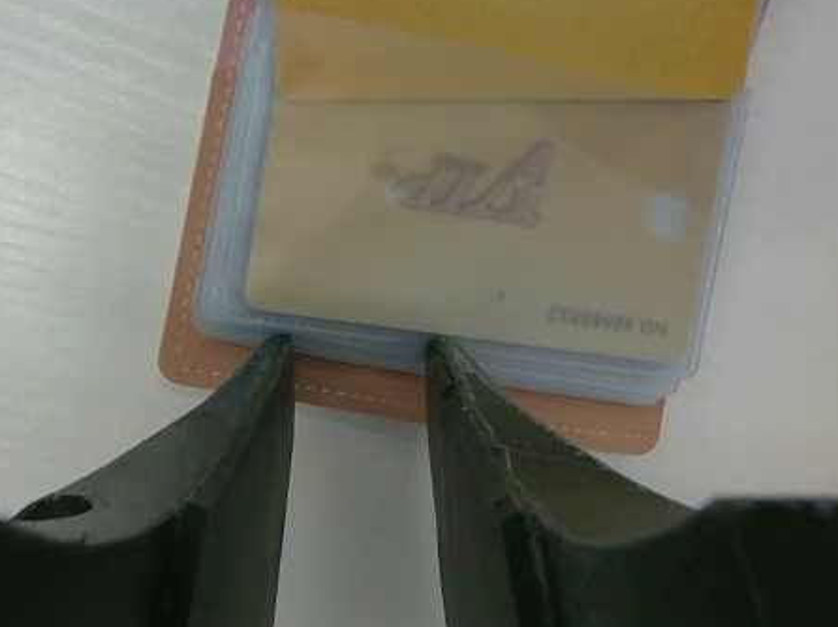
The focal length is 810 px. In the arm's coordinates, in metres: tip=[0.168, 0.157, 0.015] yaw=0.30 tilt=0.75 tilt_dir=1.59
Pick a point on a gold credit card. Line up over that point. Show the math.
Gold credit card: at (500, 220)
Where the gripper would land: (357, 351)
Error right in the image ≈ 0.025 m
Error up in the image ≈ 0.025 m
Image right, in the arm's axes = (cos(yaw), sin(yaw)) = (cos(0.30), sin(0.30)) = (0.955, 0.296)
Image up, in the arm's axes = (-sin(yaw), cos(yaw)) = (-0.296, 0.955)
Move = error right × image right + error up × image up = 0.025 × (0.955, 0.296) + 0.025 × (-0.296, 0.955) = (0.016, 0.031) m
New position = tip + move = (0.168, 0.157) + (0.016, 0.031) = (0.184, 0.188) m
Length of the move = √(0.016² + 0.031²) = 0.035 m
Lined up to begin with (within 0.02 m)? 0.035 ≥ 0.02, so no
